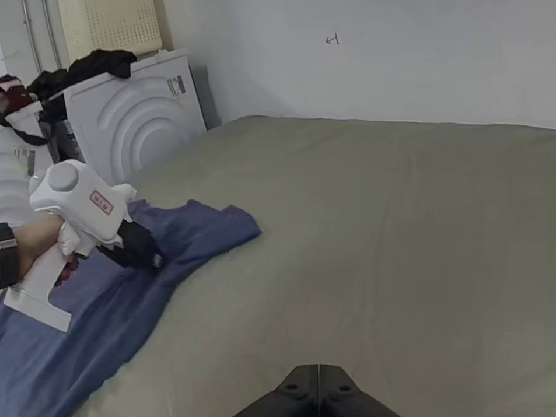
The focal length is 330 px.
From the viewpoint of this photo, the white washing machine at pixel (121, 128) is 958 mm away.
